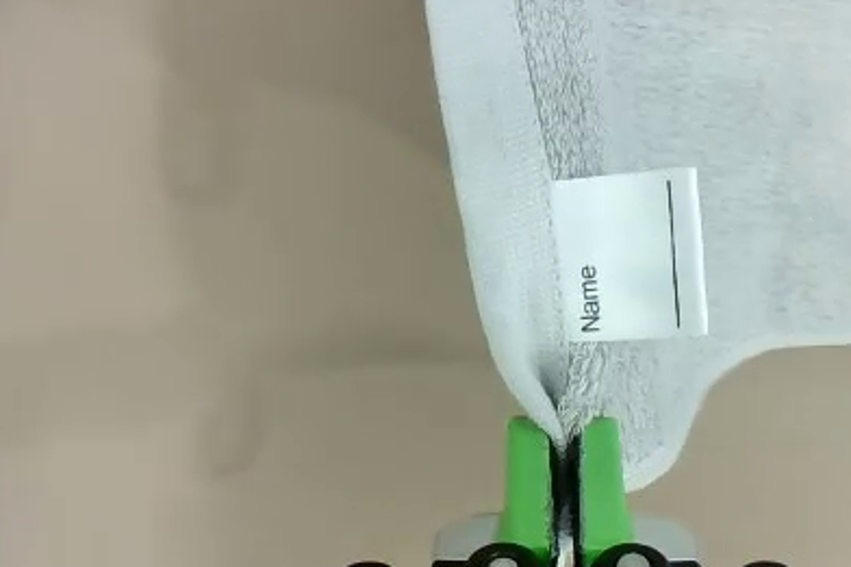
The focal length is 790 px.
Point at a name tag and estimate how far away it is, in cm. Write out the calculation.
Location: (628, 250)
Endpoints: (558, 264), (703, 250)
Size in pixels = √((703 - 558)² + (264 - 250)²) = 146 px
True size ≈ 2.5 cm
Depth = focal length × true size / size in pixels = 790 × 2.5 / 146 = 13.5 cm
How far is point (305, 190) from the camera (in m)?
0.223
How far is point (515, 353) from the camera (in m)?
0.137
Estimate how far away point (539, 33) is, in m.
0.214
